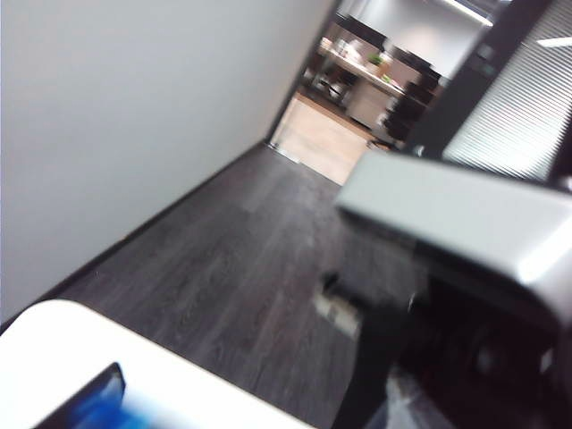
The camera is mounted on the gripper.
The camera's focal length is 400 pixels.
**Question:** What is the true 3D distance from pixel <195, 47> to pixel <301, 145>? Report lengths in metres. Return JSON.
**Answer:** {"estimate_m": 2.33}

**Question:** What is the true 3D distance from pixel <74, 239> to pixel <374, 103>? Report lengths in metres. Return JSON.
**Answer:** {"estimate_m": 3.85}

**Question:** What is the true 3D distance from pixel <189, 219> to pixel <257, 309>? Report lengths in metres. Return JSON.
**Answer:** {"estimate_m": 0.59}

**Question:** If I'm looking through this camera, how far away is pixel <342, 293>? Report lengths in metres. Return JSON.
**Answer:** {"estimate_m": 0.22}

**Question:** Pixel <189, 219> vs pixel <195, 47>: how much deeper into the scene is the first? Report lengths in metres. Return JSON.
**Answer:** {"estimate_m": 0.70}

